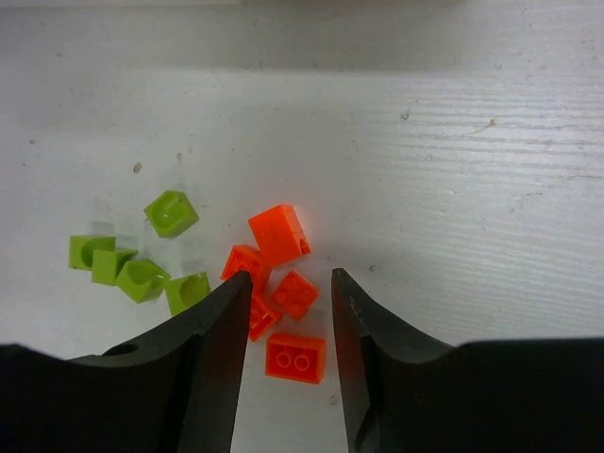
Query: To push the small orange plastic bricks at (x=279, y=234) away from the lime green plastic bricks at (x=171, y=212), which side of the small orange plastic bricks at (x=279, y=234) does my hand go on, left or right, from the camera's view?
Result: Left.
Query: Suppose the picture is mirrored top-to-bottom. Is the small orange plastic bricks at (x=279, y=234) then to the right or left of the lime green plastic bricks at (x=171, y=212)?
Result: Right.
